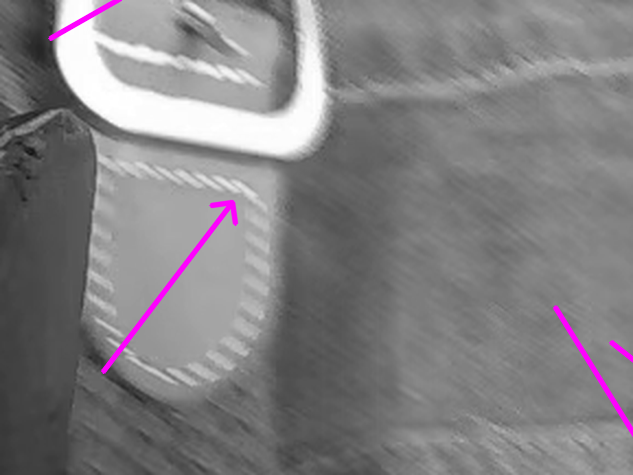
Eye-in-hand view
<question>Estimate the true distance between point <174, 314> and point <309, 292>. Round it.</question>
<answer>1 in</answer>
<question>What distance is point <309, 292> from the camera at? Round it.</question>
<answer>5 in</answer>
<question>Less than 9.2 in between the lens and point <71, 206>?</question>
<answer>Yes</answer>
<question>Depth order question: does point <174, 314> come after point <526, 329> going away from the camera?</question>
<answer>No</answer>
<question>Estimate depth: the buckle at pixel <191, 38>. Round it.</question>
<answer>5 in</answer>
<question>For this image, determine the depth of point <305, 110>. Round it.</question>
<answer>5 in</answer>
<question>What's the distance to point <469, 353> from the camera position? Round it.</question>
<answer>5 in</answer>
